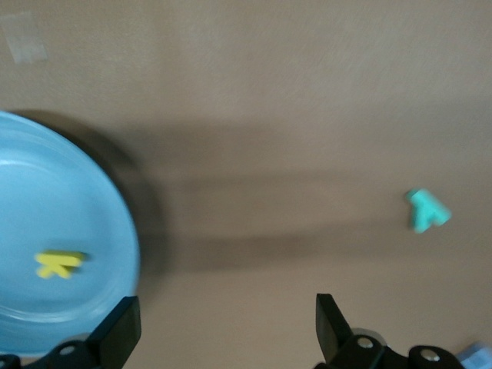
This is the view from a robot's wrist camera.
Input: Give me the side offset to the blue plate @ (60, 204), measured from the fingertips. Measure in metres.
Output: 0.135 m to the left
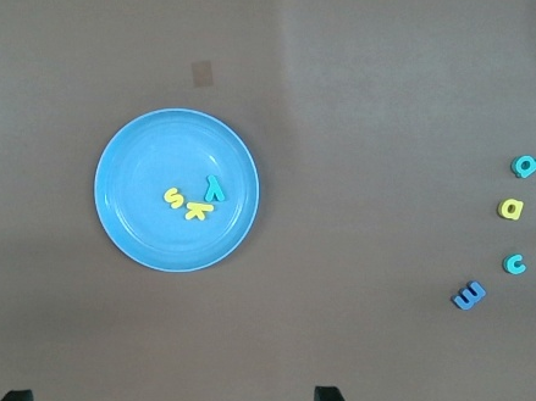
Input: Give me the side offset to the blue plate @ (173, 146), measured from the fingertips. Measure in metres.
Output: 0.030 m to the left
